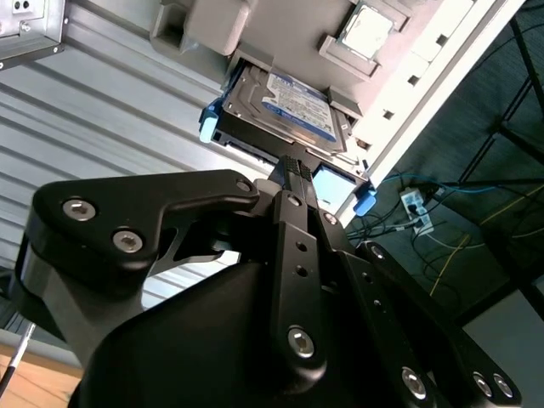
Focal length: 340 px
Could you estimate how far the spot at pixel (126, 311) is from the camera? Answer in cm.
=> About 7.0 cm from the camera.
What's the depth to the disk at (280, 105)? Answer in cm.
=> Approximately 24.0 cm.
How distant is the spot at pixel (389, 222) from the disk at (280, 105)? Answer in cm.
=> My estimate is 129.2 cm.
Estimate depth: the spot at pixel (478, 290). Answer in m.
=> Approximately 1.593 m.
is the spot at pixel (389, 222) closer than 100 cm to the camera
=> no
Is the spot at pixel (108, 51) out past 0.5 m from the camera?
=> no
